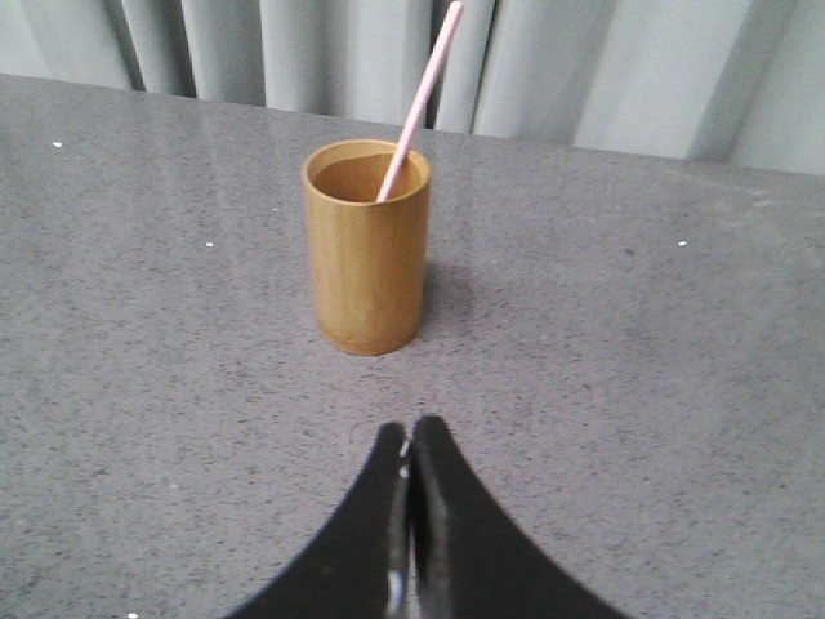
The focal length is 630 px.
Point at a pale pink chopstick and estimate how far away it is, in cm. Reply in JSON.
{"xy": [442, 41], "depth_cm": 39.7}
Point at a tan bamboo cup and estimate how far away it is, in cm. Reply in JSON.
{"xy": [368, 244], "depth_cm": 38.0}
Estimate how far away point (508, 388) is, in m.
0.436
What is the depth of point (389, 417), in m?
0.411
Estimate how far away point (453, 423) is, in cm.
41.0
